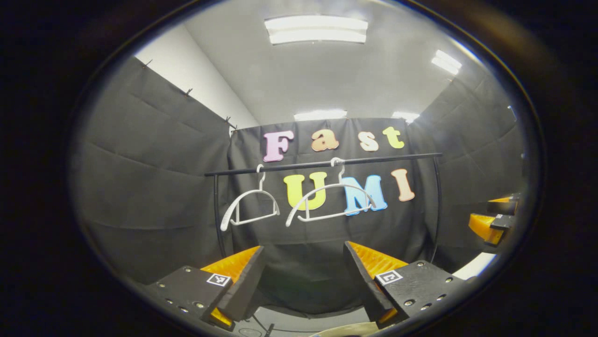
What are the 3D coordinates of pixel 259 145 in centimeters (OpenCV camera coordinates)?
(-37.4, -27.1, 140.6)

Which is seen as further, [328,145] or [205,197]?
[328,145]

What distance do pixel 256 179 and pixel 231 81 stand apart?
2126 millimetres

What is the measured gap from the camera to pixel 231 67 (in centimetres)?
163.0

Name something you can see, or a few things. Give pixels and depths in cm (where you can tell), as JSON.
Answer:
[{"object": "wider hanger", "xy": [330, 201]}, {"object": "near-end hanger", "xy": [250, 206]}, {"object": "black rail", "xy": [322, 163], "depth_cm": 51.8}]

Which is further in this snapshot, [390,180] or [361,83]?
[361,83]

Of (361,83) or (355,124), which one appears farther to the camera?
(361,83)

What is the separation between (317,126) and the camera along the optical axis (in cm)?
143.8

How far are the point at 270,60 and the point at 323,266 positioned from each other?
281.9 cm

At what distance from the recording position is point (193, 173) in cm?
92.9

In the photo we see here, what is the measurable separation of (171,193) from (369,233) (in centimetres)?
139.8

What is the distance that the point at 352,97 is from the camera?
7.793 feet

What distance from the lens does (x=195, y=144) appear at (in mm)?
992

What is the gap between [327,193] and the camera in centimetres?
111.5

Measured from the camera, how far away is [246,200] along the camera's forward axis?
1162 mm

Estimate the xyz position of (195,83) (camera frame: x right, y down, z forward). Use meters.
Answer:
(-1.195, -1.138, 1.126)

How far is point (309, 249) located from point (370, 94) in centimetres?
283.2

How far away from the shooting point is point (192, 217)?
2.670 feet
